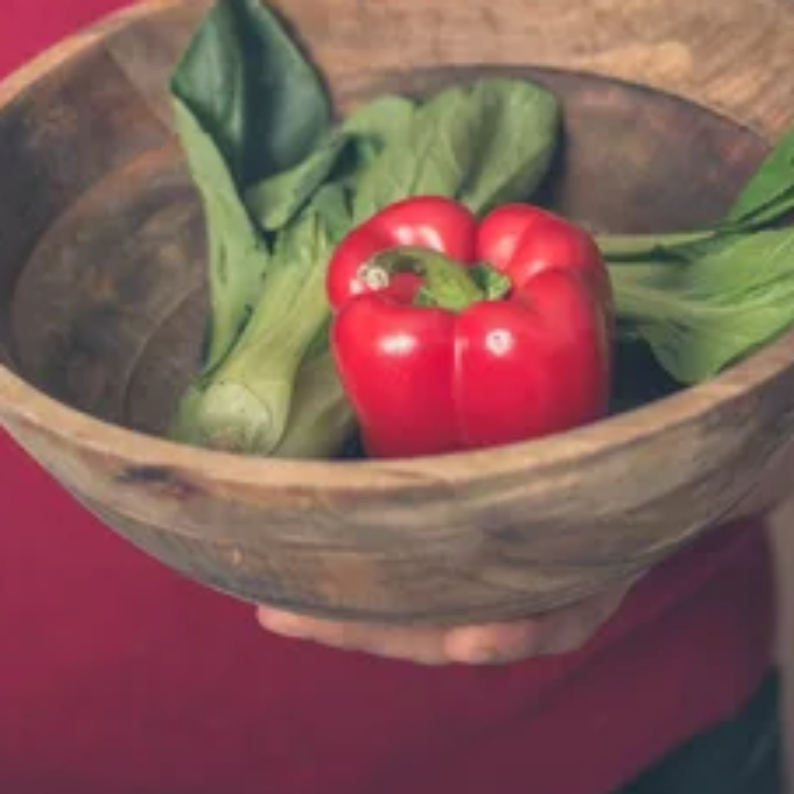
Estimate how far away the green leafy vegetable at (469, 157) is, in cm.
78.9
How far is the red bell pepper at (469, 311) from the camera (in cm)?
68.9
